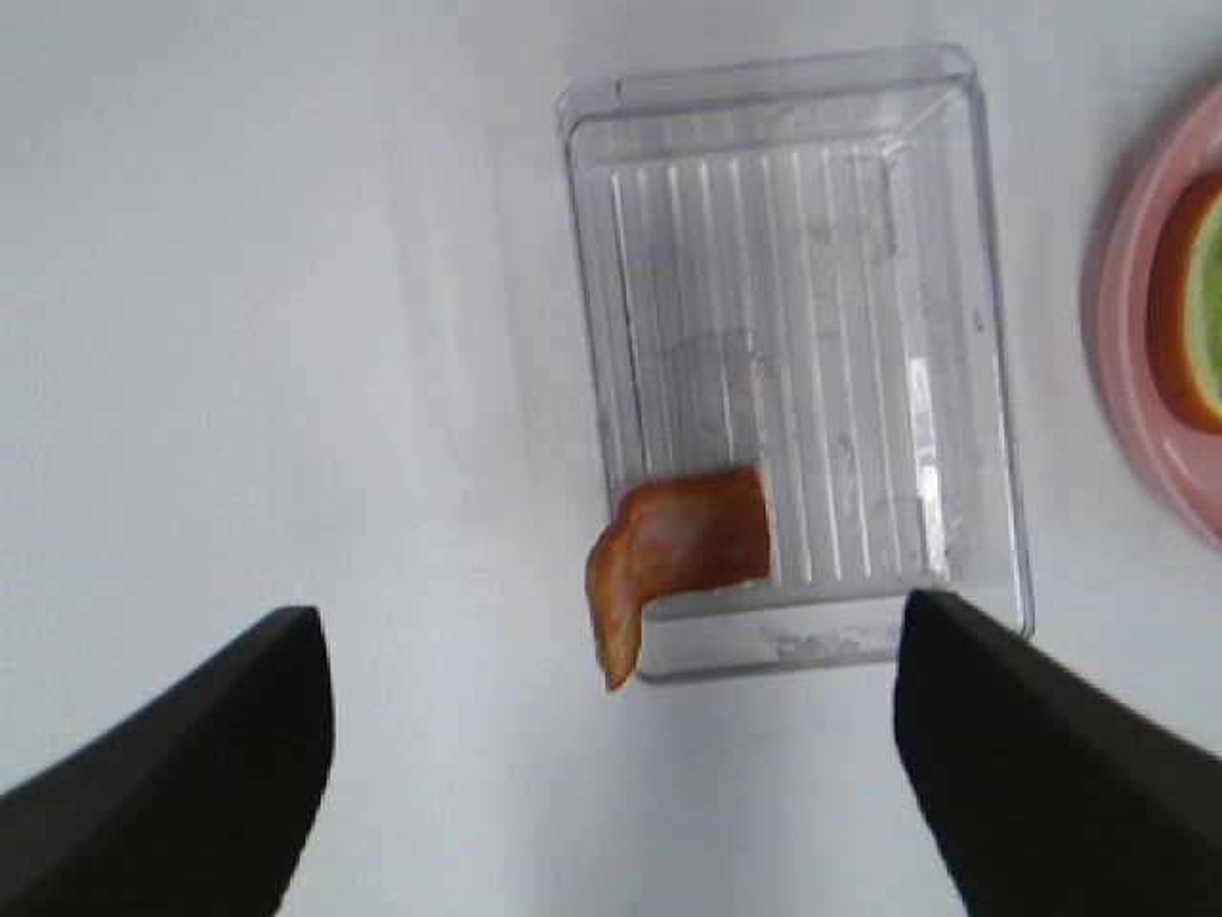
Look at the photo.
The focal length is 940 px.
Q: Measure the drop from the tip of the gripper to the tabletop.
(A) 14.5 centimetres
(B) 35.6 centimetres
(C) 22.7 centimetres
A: C
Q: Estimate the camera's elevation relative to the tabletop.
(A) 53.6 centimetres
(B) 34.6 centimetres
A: B
